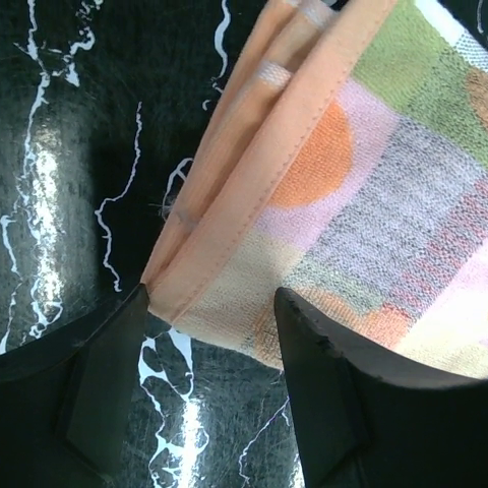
How big is the gap between the gripper tips and the towel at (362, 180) (cm)? roughly 7.1 cm
